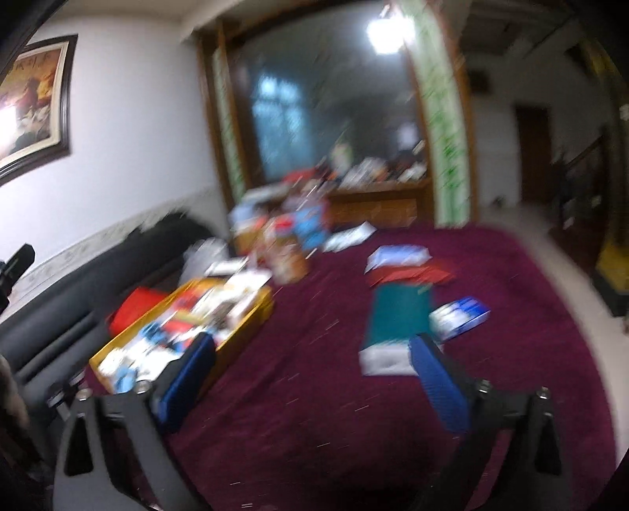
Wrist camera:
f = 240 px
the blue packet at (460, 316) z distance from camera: 30 cm
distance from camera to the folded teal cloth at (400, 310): 30 cm
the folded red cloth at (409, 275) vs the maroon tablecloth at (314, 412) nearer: The maroon tablecloth
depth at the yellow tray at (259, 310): 40 cm
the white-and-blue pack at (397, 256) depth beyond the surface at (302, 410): 29 cm
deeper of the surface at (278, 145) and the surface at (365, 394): The surface at (278, 145)
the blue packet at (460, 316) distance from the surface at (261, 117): 180 cm
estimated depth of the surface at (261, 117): 153 cm
